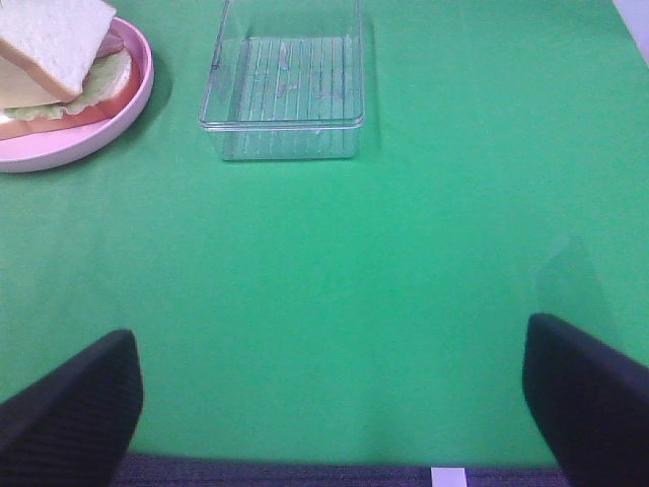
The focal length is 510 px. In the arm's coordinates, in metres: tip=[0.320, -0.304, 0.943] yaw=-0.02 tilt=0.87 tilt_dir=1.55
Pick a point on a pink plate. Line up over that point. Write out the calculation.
Pink plate: pixel (51, 149)
Where the gripper would land: (315, 448)
Offset right in the image ≈ -0.232 m
Offset up in the image ≈ 0.246 m
Image right, in the arm's axes = (cos(yaw), sin(yaw)) = (cos(-0.02), sin(-0.02)) = (1.000, -0.020)
Image up, in the arm's axes = (-sin(yaw), cos(yaw)) = (0.020, 1.000)
Move = offset right × image right + offset up × image up = -0.232 × (1.000, -0.020) + 0.246 × (0.020, 1.000) = (-0.227, 0.251) m
New position = tip + move = (0.320, -0.304) + (-0.227, 0.251) = (0.093, -0.053) m
Distance to move = √((-0.227)² + 0.251²) = 0.338 m
Lined up before the move (within 0.02 m)? 0.338 ≥ 0.02, so no
